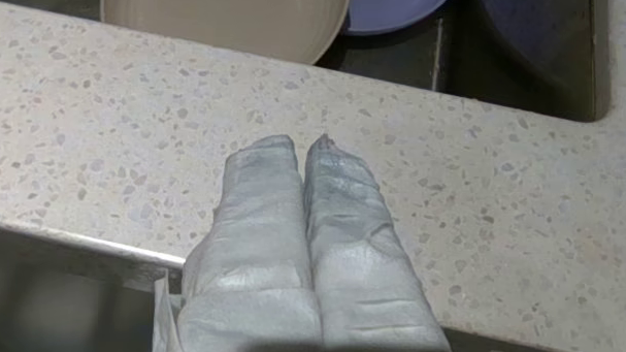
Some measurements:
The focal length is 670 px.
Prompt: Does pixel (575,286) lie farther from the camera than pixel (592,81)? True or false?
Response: false

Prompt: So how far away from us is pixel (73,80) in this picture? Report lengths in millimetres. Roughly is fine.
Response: 255 mm

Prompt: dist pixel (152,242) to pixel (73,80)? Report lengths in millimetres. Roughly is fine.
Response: 76 mm

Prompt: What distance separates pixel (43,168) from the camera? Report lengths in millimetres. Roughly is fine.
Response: 236 mm

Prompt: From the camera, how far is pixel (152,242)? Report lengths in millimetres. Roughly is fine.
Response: 229 mm

